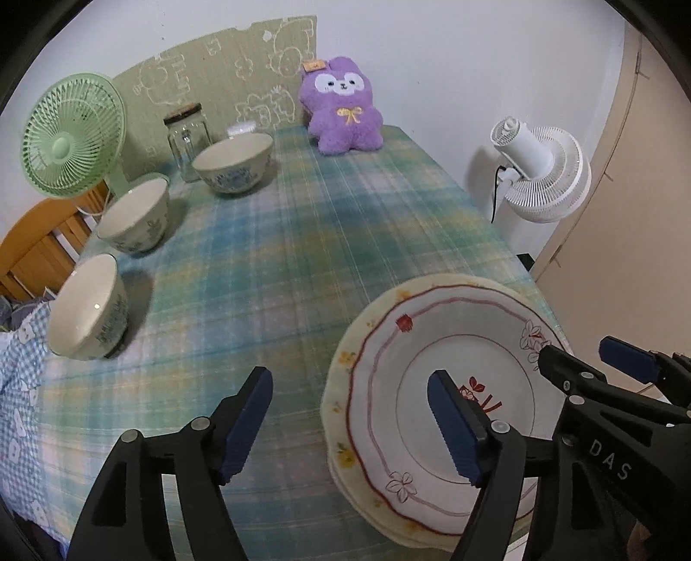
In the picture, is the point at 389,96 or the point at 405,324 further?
the point at 389,96

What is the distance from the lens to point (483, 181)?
71.4 cm

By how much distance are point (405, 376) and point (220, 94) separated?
1.929 ft

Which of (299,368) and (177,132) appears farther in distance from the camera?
(177,132)

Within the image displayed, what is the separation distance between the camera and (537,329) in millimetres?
172

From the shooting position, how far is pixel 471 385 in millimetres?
174

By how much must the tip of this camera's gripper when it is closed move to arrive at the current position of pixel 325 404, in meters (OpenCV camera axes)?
(-0.014, 0.029, 0.023)

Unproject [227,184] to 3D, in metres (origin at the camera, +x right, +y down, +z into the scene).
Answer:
(-0.163, -0.156, 0.306)

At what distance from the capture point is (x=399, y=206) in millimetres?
328

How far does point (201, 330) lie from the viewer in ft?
0.750

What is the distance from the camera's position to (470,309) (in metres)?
0.188

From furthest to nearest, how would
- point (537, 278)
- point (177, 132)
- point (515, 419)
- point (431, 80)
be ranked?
point (537, 278) > point (431, 80) > point (177, 132) > point (515, 419)

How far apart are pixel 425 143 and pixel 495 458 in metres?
0.708

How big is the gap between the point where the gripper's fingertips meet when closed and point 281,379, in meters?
0.097

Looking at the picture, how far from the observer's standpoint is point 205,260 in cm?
28.0

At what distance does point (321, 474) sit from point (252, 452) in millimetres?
56

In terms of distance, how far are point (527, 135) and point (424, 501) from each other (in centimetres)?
65.6

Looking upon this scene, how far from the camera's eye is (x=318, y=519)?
143 millimetres

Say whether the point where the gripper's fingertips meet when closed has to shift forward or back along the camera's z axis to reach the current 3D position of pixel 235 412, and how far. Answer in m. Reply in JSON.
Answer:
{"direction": "back", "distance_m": 0.052}

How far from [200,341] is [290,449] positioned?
13.1 cm

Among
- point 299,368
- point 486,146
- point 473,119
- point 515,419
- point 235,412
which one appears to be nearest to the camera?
point 235,412

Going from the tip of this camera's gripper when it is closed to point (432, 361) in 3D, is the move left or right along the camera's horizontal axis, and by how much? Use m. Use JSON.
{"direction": "right", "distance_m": 0.063}

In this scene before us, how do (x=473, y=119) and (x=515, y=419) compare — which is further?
(x=473, y=119)

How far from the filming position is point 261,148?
335 mm

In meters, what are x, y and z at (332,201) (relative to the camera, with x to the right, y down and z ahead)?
(-0.022, -0.131, 0.334)

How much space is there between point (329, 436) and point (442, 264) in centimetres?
20.7

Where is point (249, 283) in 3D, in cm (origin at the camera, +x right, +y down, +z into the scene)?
(-10.1, -1.7, 25.9)
